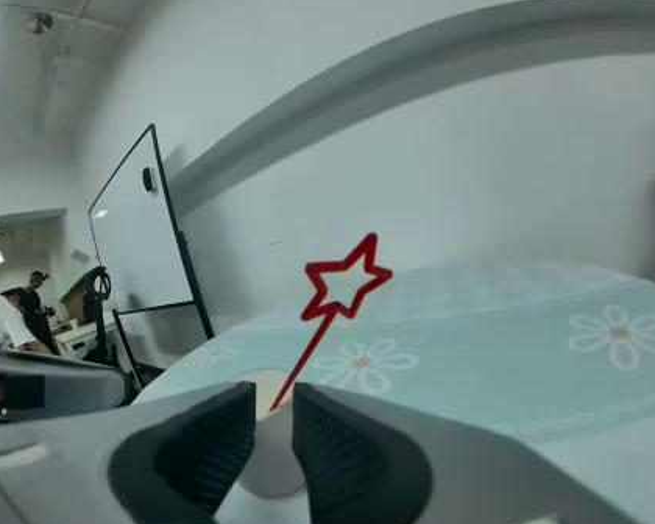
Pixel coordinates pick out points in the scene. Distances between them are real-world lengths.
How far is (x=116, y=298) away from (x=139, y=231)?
803mm

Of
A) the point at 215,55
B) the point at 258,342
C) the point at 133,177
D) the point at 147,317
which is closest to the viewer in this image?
the point at 258,342

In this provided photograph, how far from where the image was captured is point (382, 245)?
3.072 ft

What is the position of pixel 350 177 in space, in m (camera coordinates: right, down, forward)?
(0.097, -0.338, 0.931)

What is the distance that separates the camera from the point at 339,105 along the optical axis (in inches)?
34.69

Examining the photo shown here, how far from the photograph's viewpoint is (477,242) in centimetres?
80.9

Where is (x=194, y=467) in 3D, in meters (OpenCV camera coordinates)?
(-0.040, 0.069, 0.054)

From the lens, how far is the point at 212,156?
1038 millimetres

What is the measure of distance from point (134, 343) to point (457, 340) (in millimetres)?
3000

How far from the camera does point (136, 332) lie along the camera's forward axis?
1.942 metres

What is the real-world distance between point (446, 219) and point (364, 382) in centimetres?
71.4

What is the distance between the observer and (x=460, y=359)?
1.027 ft

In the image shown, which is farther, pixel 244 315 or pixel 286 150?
pixel 244 315

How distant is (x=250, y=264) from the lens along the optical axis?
1.191 meters

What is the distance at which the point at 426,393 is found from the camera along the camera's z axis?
26.9 centimetres

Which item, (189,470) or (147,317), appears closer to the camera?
(189,470)

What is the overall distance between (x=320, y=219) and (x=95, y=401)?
3.171 feet

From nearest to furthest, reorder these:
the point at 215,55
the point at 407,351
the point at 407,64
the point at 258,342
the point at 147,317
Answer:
1. the point at 407,351
2. the point at 258,342
3. the point at 407,64
4. the point at 215,55
5. the point at 147,317

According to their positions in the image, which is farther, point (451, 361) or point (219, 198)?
point (219, 198)

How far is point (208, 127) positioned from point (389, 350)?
1159 millimetres

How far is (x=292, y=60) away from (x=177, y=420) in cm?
107.2

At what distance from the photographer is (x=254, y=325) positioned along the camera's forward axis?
707 mm

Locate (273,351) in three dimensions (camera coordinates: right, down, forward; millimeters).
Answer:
(-113, 199, 490)
